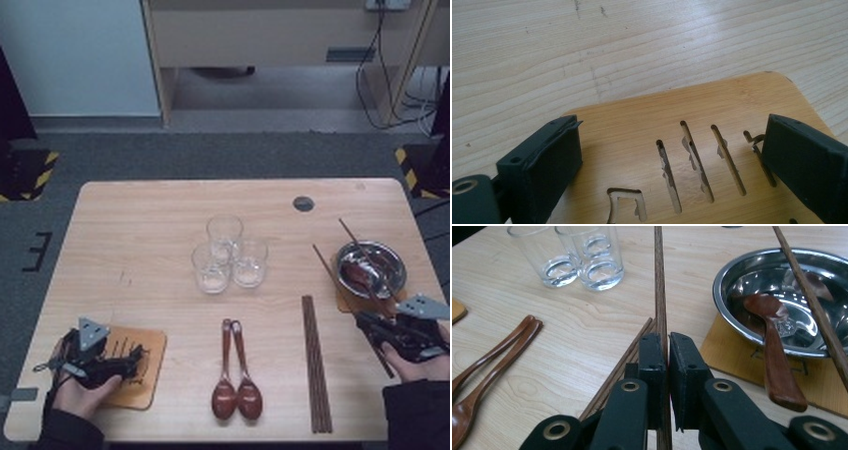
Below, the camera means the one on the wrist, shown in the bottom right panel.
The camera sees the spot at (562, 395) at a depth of 21.5 cm.
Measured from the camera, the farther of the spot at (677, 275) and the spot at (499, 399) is the spot at (677, 275).
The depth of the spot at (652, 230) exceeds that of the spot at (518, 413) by 18.4 cm.
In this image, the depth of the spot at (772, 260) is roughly 23.1 cm.
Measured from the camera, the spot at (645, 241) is 37.4 cm away.
